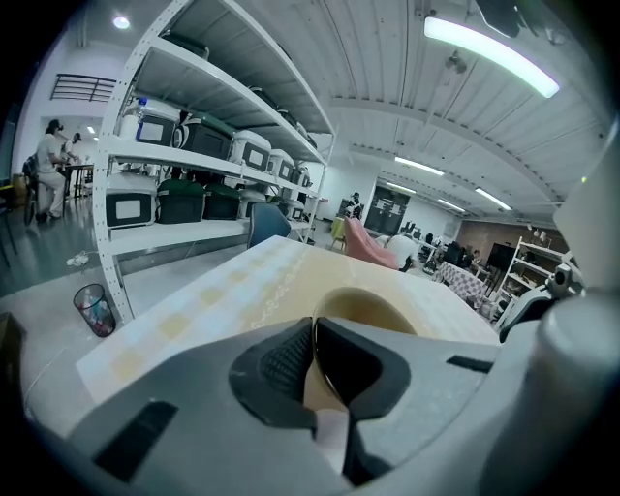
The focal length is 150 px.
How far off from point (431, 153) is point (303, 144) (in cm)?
346.6

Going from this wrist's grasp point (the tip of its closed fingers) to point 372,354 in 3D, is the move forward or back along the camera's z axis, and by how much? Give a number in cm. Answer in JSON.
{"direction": "back", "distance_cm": 4.9}

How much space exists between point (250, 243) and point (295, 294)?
0.791m

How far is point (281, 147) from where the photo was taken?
148.0 cm

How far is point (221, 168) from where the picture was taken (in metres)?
0.643

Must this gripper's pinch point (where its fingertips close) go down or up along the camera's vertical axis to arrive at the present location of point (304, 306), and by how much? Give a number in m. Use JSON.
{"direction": "down", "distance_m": 0.050}

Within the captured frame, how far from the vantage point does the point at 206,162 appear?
0.560 metres

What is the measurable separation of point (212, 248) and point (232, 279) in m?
1.533

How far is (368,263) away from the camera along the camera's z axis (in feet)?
1.784

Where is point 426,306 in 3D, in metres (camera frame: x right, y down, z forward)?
(0.317, 0.167, 0.327)

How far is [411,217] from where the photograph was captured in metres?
4.649

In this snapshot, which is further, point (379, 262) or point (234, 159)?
point (379, 262)

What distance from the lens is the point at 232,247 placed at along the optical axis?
1.683 metres

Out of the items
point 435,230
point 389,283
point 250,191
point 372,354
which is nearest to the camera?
point 372,354

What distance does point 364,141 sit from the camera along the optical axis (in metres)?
3.420

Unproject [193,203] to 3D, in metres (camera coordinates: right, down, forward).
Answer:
(-0.696, -0.250, 0.709)

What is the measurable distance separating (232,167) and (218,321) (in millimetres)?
827

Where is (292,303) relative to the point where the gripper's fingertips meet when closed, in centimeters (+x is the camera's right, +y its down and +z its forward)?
(-4.1, 4.4, 12.8)

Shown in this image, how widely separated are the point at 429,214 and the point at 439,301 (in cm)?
566.7

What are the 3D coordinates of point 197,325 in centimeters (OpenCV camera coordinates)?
(-14.2, 9.9, 14.2)

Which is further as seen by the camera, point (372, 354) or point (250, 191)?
point (250, 191)

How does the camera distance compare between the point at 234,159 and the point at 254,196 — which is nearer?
the point at 234,159

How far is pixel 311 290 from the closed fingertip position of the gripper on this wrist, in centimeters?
18.4

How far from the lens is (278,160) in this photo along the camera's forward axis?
105.6cm

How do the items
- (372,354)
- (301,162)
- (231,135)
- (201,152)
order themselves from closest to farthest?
(372,354) → (201,152) → (231,135) → (301,162)

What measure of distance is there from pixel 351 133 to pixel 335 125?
71.3cm

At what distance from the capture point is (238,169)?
74.0 centimetres
